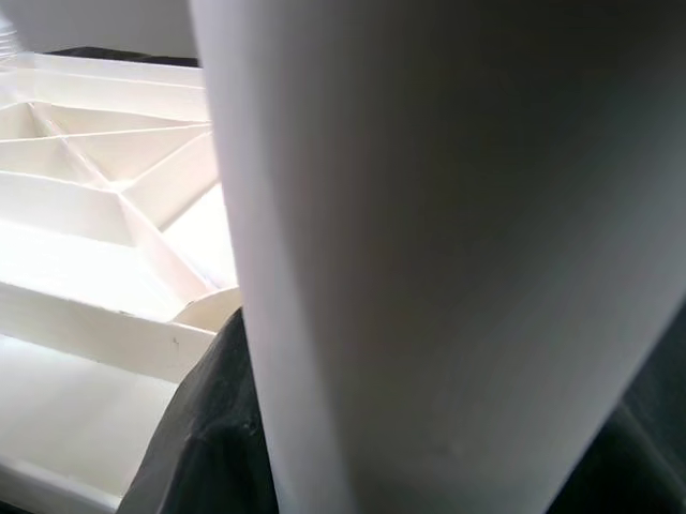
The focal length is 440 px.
How distant is the white table leg at <429, 246> from the spot at pixel <168, 424> (cm)? 4 cm
Which of the spot at pixel <110, 371> and the spot at pixel <168, 424> is the camera farther from? the spot at pixel <110, 371>
Estimate the distance between the camera and the white table leg at <429, 246>. I need it in cm. 5 cm
Tell me the distance from the camera to the spot at pixel <448, 286>. I need it in cm. 5 cm
Determine the distance from the spot at pixel <110, 371> to the spot at pixel <306, 20>. I need it in cm. 15 cm
Range to the spot at pixel <609, 88> (cm)? 4 cm
depth of the spot at pixel <550, 124>
I need it in cm. 4 cm
